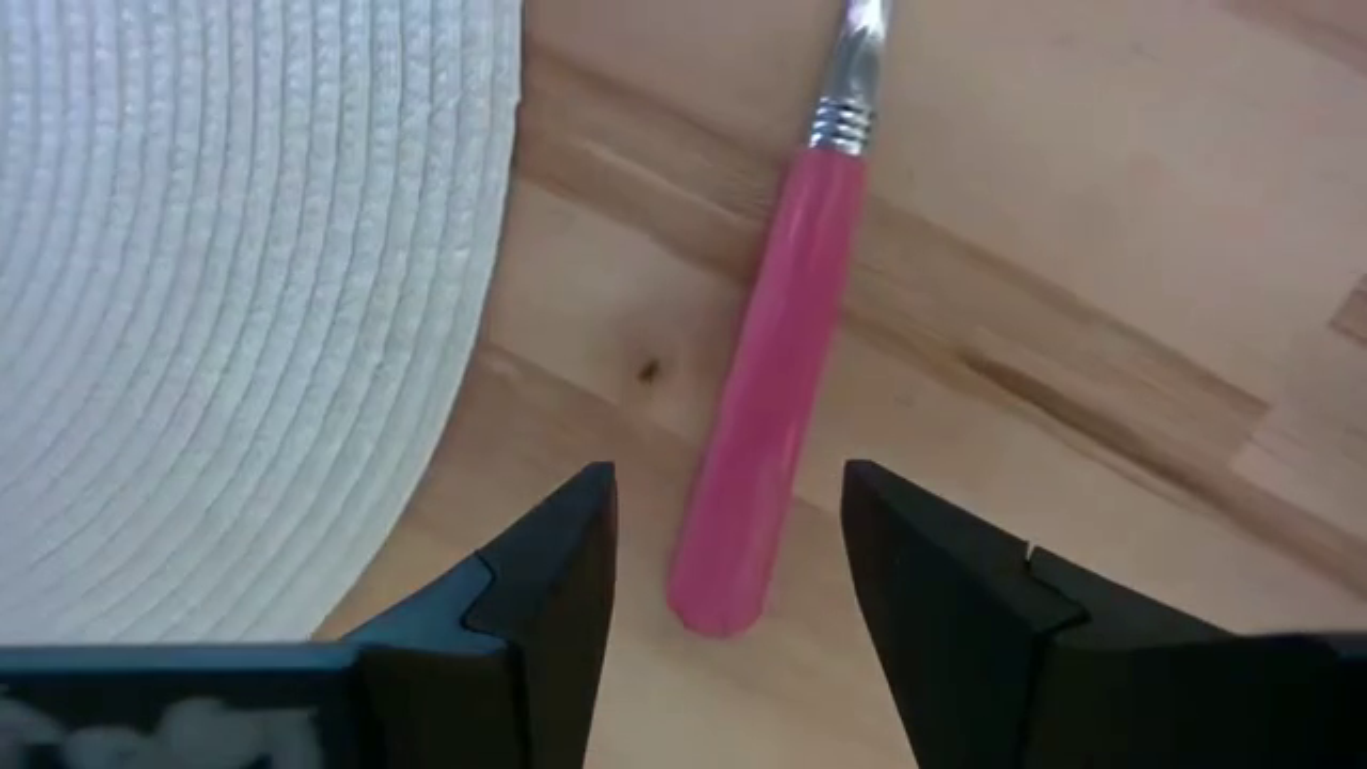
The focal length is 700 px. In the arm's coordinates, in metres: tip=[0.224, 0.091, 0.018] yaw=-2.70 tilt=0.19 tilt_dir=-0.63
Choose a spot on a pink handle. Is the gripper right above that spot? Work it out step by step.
Pink handle: pixel (767, 366)
Going straight down, the gripper lands at: (747, 453)
Gap right in the image ≈ 0.004 m
Gap up in the image ≈ 0.017 m
Image right, in the arm's axes = (cos(yaw), sin(yaw)) = (cos(-2.70), sin(-2.70)) = (-0.904, -0.427)
Image up, in the arm's axes = (-sin(yaw), cos(yaw)) = (0.427, -0.904)
Move = gap right × image right + gap up × image up = 0.004 × (-0.904, -0.427) + 0.017 × (0.427, -0.904) = (0.004, -0.017) m
Goal = tip + move = (0.224, 0.091) + (0.004, -0.017) = (0.228, 0.074) m
Distance to move = √(0.004² + (-0.017)²) = 0.017 m
Lined up (within 0.02 m)? 0.017 < 0.02, so yes
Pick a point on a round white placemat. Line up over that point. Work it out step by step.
Round white placemat: pixel (236, 278)
Going straight down, the gripper lands at: (747, 453)
Gap right in the image ≈ -0.101 m
Gap up in the image ≈ 0.032 m
Image right, in the arm's axes = (cos(yaw), sin(yaw)) = (cos(-2.70), sin(-2.70)) = (-0.904, -0.427)
Image up, in the arm's axes = (-sin(yaw), cos(yaw)) = (0.427, -0.904)
Move = gap right × image right + gap up × image up = -0.101 × (-0.904, -0.427) + 0.032 × (0.427, -0.904) = (0.105, 0.014) m
Goal = tip + move = (0.224, 0.091) + (0.105, 0.014) = (0.329, 0.105) m
Distance to move = √(0.105² + 0.014²) = 0.106 m
Lined up before moving (within 0.02 m)? 0.106 ≥ 0.02, so no
